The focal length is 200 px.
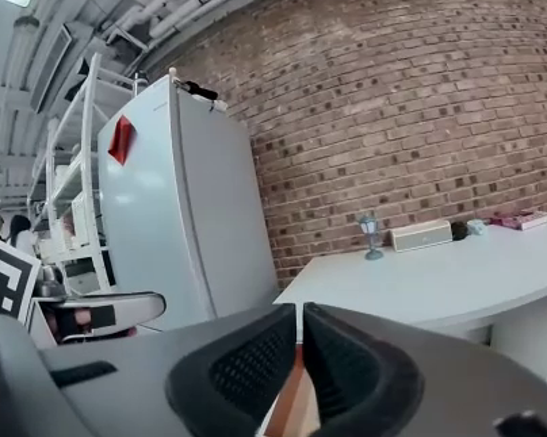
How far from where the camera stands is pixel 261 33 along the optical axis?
40.58 inches

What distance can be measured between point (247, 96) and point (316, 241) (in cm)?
93.2

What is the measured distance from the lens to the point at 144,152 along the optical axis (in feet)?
1.960

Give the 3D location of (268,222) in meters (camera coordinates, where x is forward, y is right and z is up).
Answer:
(1.124, -0.026, -0.023)

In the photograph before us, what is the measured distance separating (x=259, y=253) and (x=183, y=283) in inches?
16.26

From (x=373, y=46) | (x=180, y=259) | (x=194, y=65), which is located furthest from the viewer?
(x=194, y=65)

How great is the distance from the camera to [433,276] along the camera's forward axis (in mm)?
463

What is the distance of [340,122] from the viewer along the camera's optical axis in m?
0.914

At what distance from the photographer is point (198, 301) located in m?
0.568

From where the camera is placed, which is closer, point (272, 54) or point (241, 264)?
point (241, 264)

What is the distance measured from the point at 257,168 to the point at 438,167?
0.922 meters

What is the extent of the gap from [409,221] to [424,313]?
61.9 cm

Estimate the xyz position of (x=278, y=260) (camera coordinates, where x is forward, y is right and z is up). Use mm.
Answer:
(1124, 24, -233)

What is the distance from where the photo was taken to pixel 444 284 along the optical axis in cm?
40.3

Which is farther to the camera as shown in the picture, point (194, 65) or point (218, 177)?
point (194, 65)

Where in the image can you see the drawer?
[291,409]

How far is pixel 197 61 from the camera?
1256 mm

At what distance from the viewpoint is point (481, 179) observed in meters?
0.664
